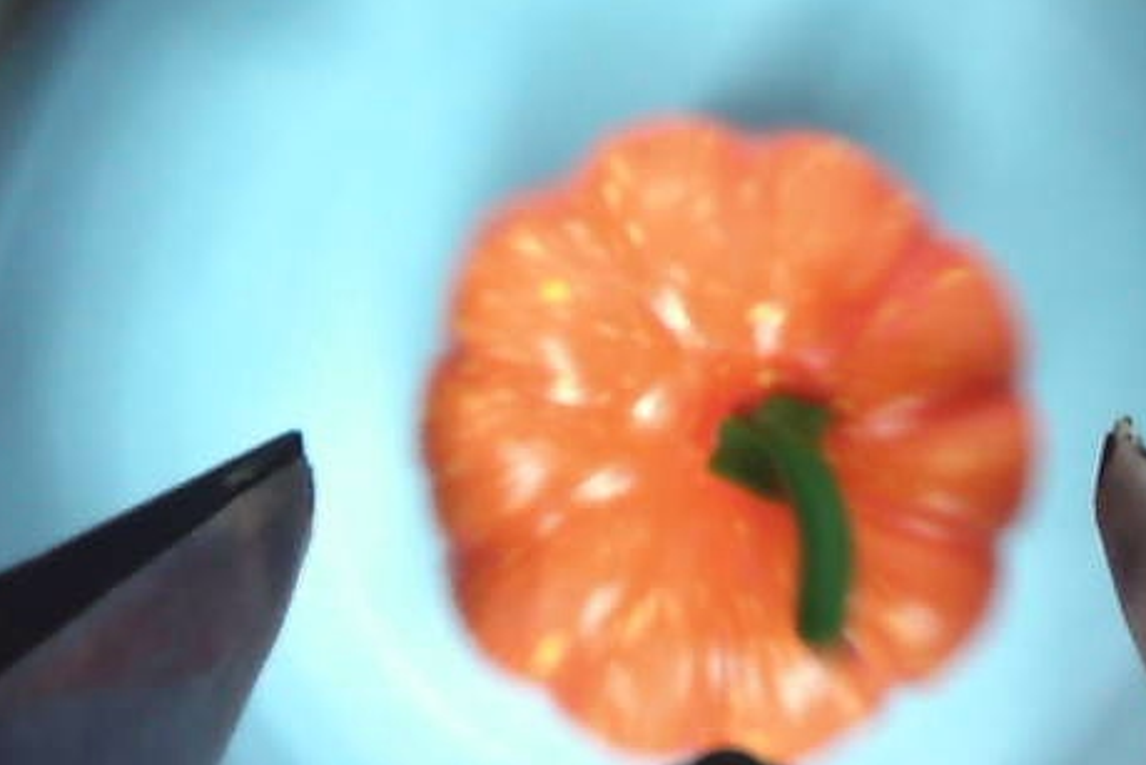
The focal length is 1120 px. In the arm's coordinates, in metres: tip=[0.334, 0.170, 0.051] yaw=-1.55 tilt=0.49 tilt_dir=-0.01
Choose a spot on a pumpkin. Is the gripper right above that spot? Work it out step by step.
Pumpkin: at (728, 427)
Spot straight below the gripper: (709, 463)
Gap right in the picture: about 0.001 m
Gap up in the picture: about 0.005 m
Picture right, in the arm's axes = (cos(yaw), sin(yaw)) = (cos(-1.55), sin(-1.55)) = (0.021, -1.000)
Picture up, in the arm's axes = (-sin(yaw), cos(yaw)) = (1.000, 0.021)
Move = gap right * picture right + gap up * picture up = 0.001 * (0.021, -1.000) + 0.005 * (1.000, 0.021) = (0.005, -0.001) m
New position = tip + move = (0.334, 0.170) + (0.005, -0.001) = (0.339, 0.169) m
Distance to move = sqrt(0.005^2 + (-0.001)^2) = 0.005 m
Lined up (within 0.02 m)? 0.005 < 0.02, so yes
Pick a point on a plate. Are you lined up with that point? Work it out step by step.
Plate: at (270, 150)
Spot straight below the gripper: (709, 463)
Gap right in the picture: about -0.067 m
Gap up in the picture: about 0.043 m
Picture right, in the arm's axes = (cos(yaw), sin(yaw)) = (cos(-1.55), sin(-1.55)) = (0.021, -1.000)
Picture up, in the arm's axes = (-sin(yaw), cos(yaw)) = (1.000, 0.021)
Move = gap right * picture right + gap up * picture up = -0.067 * (0.021, -1.000) + 0.043 * (1.000, 0.021) = (0.042, 0.068) m
New position = tip + move = (0.334, 0.170) + (0.042, 0.068) = (0.376, 0.238) m
Distance to move = sqrt(0.042^2 + 0.068^2) = 0.080 m
Lined up (within 0.02 m)? 0.080 >= 0.02, so no
